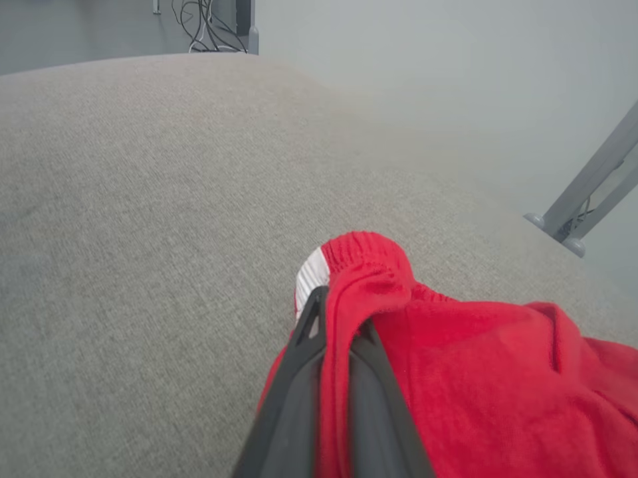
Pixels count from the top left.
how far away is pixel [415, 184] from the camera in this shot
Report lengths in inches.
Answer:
12.4 in
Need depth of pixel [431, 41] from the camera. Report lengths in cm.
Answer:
60.6 cm
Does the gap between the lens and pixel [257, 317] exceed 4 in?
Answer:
Yes
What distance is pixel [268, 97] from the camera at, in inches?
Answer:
15.4 in
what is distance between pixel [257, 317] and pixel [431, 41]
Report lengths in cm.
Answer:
62.8 cm
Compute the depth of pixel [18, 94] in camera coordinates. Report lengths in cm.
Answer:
33.0 cm
